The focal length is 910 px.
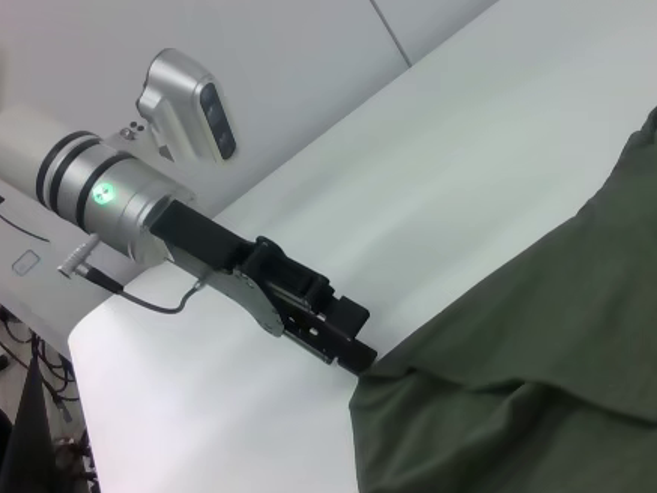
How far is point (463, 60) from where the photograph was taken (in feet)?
2.883

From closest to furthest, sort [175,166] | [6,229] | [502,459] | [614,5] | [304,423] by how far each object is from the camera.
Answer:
[502,459] < [304,423] < [614,5] < [175,166] < [6,229]

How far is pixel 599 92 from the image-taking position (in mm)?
669

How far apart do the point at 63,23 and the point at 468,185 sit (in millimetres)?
424

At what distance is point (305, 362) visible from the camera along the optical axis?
616mm

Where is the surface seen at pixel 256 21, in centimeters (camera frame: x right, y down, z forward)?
(-7.2, -22.5, 91.2)

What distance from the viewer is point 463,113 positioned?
2.568 ft

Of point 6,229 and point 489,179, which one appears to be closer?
point 489,179

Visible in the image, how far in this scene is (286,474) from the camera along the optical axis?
20.98 inches

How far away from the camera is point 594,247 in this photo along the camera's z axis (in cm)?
49.2

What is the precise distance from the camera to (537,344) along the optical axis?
45.8cm

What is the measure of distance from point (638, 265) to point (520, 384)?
0.286 ft

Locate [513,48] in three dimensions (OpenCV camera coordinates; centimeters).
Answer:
(17.1, -18.3, 83.1)

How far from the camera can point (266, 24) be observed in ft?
3.005

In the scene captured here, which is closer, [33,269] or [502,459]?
[502,459]

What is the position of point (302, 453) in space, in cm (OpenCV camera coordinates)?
(-1.5, 12.1, 53.9)

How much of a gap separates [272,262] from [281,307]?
0.028m

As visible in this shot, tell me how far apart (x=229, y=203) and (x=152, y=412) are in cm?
32.7

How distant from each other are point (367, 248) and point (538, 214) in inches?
5.96

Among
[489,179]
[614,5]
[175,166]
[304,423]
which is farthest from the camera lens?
[175,166]

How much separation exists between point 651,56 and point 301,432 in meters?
0.375

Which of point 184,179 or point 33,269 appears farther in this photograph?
point 33,269

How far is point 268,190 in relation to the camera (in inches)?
35.89
